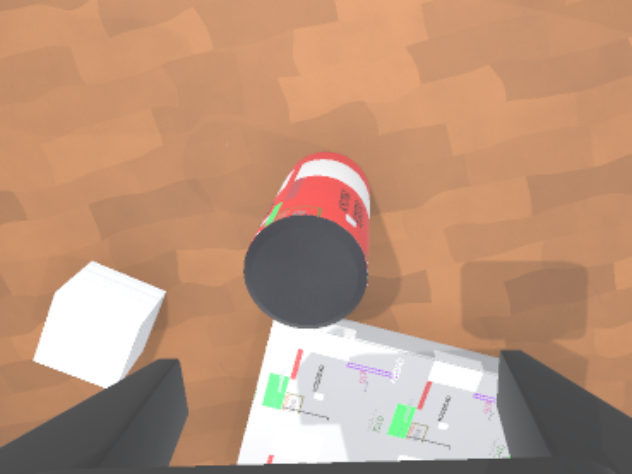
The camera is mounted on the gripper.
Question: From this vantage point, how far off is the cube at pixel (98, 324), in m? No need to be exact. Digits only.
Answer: 0.37

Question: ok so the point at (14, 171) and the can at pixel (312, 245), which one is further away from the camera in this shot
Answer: point at (14, 171)

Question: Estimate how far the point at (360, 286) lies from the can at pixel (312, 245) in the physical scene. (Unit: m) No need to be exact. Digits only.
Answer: 0.03

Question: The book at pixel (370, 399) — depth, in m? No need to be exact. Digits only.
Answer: 0.40

